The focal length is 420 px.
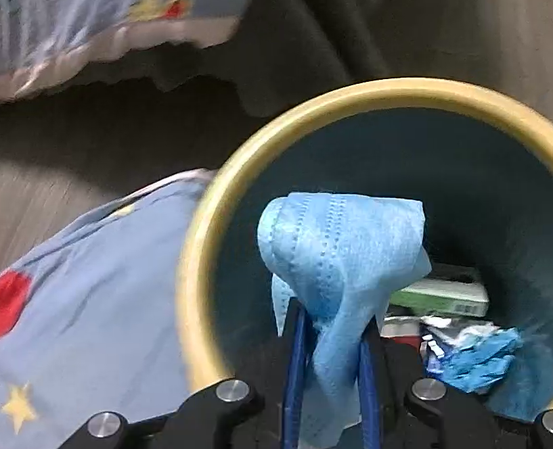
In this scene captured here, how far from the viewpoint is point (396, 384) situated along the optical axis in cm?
8.2

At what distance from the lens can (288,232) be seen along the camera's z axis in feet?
0.369

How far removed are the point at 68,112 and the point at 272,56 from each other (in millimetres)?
677

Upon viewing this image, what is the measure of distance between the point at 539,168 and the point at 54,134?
3.108 feet

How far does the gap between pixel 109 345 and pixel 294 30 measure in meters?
0.329

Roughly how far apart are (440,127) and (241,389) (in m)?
0.243

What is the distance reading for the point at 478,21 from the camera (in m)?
0.614

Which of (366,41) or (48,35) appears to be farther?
(48,35)

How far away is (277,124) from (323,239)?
0.602 feet

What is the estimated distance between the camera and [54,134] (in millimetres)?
856

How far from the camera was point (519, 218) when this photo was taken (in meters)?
0.273

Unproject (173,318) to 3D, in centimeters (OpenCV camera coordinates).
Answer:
(-6.9, 6.2, 26.7)

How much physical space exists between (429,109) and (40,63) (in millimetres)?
541

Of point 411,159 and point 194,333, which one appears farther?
point 411,159

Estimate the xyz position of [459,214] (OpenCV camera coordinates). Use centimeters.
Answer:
(15.7, -0.9, 33.4)

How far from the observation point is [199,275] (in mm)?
247

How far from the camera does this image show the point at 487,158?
0.259 m

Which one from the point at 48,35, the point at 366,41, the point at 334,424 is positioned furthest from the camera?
the point at 48,35

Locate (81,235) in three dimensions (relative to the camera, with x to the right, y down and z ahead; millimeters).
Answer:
(-166, 10, 326)

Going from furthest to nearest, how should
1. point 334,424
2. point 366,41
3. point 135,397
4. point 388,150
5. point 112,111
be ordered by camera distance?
point 112,111 → point 366,41 → point 388,150 → point 135,397 → point 334,424

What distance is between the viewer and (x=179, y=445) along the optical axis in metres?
0.065

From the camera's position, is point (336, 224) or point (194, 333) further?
point (194, 333)

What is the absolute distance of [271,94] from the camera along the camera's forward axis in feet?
1.503
